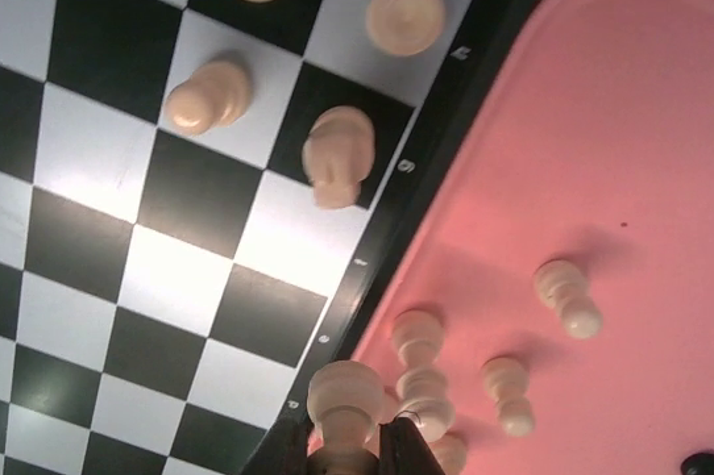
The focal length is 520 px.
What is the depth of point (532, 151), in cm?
15.1
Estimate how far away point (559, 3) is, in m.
0.123
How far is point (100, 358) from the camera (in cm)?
18.1
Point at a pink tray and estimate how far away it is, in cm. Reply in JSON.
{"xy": [610, 155], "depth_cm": 15.0}
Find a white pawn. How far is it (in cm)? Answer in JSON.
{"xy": [505, 375], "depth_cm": 18.0}
